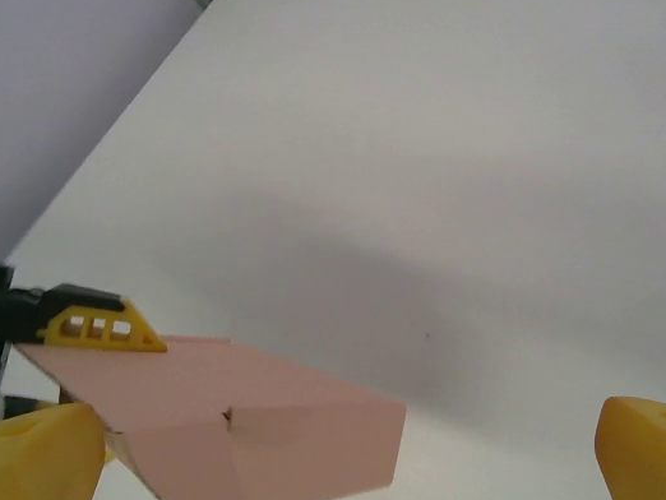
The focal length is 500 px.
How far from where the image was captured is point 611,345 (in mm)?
293

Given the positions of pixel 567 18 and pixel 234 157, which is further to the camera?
pixel 234 157

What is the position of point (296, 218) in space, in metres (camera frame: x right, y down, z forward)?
(-0.033, -0.029, 0.459)

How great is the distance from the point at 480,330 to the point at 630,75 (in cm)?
23.7

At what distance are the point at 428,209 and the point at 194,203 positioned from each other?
265 mm

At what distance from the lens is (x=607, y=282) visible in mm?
311

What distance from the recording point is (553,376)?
0.299m

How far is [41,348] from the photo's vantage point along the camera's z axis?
0.779 ft

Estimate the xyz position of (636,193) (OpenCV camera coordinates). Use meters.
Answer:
(0.206, -0.039, 0.331)

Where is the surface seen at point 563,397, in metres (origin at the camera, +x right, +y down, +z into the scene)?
(0.136, 0.087, 0.291)

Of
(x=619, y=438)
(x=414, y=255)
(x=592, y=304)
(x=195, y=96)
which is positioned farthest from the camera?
(x=195, y=96)

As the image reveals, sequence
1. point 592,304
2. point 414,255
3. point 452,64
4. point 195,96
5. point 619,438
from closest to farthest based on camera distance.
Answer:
point 619,438
point 592,304
point 414,255
point 452,64
point 195,96

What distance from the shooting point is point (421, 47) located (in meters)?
0.503

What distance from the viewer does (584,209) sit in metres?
0.342

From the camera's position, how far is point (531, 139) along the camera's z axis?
389mm

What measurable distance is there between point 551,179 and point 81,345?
32.6cm

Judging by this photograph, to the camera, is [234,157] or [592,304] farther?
[234,157]

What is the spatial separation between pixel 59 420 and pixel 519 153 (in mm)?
375

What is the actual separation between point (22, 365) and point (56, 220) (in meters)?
0.206

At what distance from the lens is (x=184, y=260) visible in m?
0.498

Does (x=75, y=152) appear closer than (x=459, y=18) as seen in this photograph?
No

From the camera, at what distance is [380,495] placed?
31.0 centimetres

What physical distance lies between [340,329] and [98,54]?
592 mm
